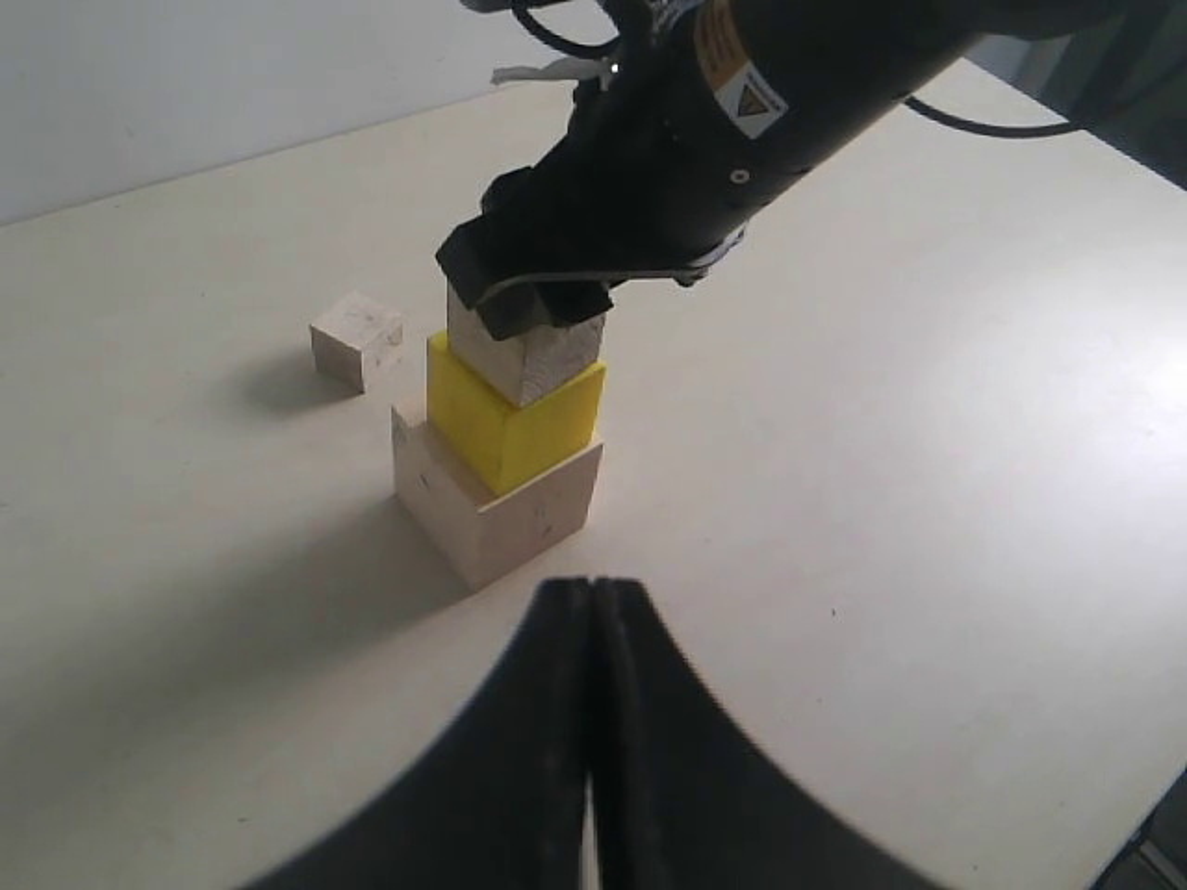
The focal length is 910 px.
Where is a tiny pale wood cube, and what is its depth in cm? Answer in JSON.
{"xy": [357, 338], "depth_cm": 54.9}
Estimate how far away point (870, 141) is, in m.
0.84
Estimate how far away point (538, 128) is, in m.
0.79
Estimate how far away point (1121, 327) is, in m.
0.70
